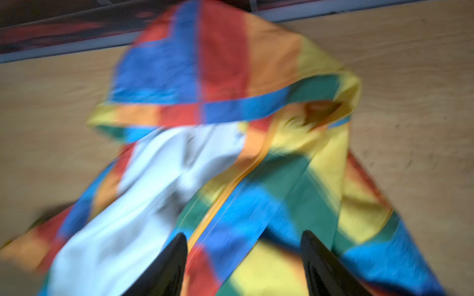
### From where this photo was taken, how far away is the zipper teeth?
About 0.189 m.

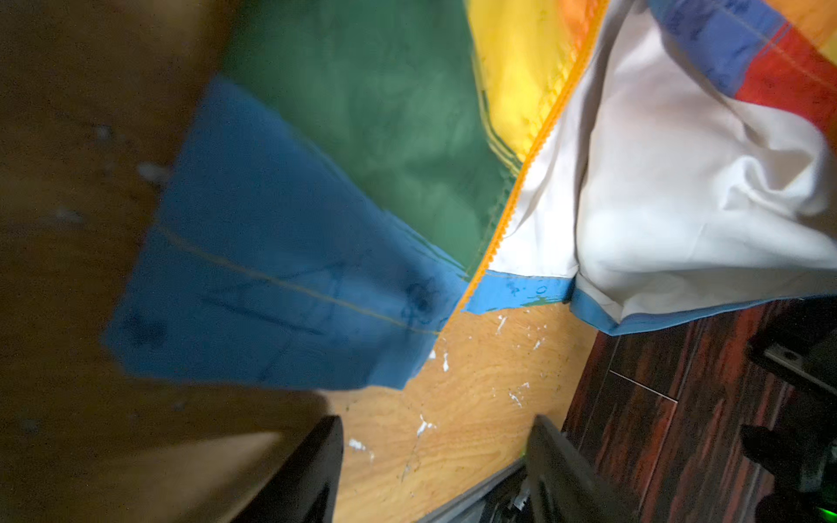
### From where this photo was taken, how far away is the zipper teeth?
About 0.139 m.

